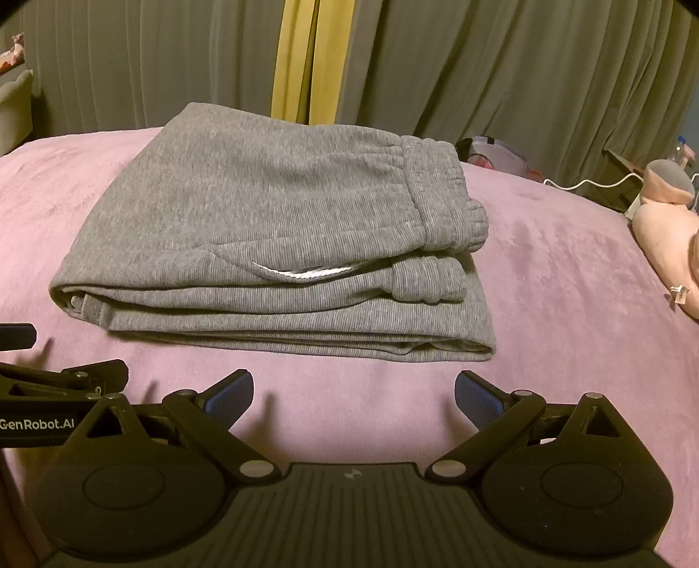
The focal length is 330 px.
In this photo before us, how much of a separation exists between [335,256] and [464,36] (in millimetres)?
1148

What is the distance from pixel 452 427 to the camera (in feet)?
0.733

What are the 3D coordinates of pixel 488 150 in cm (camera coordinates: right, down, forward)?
(51.3, -58.2, 107.4)

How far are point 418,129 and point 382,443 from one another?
4.142 ft

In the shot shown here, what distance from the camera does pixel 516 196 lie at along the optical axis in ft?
1.401

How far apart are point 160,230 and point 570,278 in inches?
16.66

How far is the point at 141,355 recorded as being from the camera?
0.229 metres

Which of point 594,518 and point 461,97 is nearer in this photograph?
point 594,518

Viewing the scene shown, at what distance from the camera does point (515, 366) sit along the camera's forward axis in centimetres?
24.1

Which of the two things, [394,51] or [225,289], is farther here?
[394,51]

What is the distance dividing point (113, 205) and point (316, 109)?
3.542 ft

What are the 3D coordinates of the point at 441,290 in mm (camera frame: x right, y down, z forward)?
(68, -10, 245)

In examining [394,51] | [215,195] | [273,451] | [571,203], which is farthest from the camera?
[394,51]

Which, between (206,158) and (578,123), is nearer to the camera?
(206,158)

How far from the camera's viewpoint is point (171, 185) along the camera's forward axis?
0.270 m

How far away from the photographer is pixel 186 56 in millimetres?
872

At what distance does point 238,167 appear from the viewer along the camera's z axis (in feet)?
0.979

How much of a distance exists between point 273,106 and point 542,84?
1041mm

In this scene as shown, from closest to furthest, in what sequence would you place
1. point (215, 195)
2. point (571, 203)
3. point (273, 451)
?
point (273, 451)
point (215, 195)
point (571, 203)

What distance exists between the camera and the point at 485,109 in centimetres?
104.1

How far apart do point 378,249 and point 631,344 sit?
0.985 feet

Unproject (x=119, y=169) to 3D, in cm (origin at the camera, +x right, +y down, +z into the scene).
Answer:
(-30.3, -17.4, 31.9)

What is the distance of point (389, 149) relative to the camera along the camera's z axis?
12.21 inches
